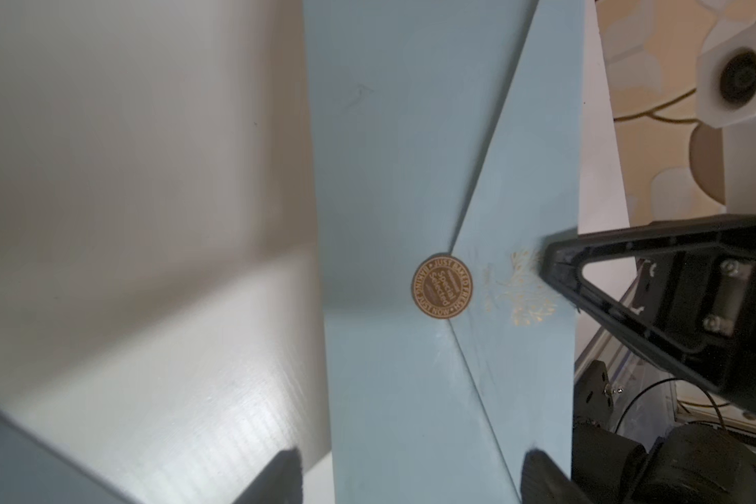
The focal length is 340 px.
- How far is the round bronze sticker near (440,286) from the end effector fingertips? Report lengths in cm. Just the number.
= 6.8
